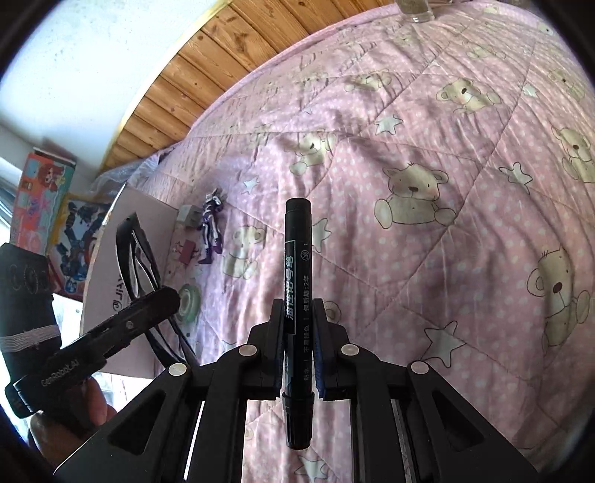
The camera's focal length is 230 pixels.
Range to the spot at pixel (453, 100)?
14 centimeters.

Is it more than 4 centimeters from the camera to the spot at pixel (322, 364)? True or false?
True.

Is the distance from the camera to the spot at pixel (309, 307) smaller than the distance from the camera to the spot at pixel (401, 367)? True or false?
False.

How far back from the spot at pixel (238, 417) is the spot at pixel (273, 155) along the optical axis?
21 centimeters.

